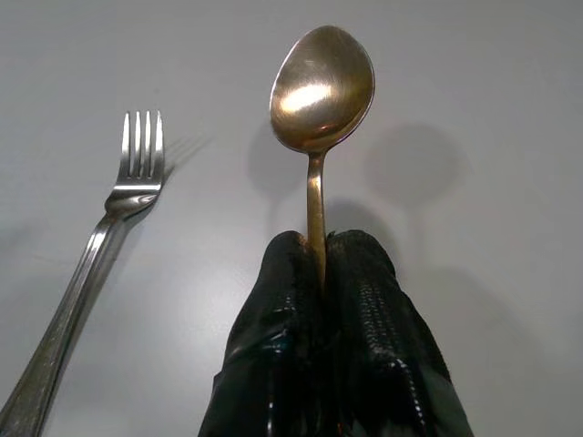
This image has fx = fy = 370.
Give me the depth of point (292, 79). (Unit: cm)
12.4
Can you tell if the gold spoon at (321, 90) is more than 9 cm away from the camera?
yes
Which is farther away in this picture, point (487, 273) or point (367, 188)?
point (367, 188)
